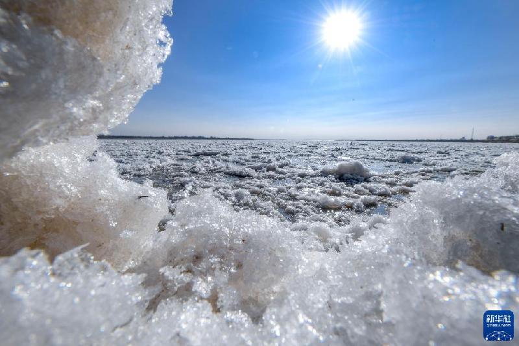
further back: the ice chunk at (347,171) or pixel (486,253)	The ice chunk at (347,171).
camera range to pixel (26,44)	85.1 cm.
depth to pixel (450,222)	103.6 cm.
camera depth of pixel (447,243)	100.6 cm.
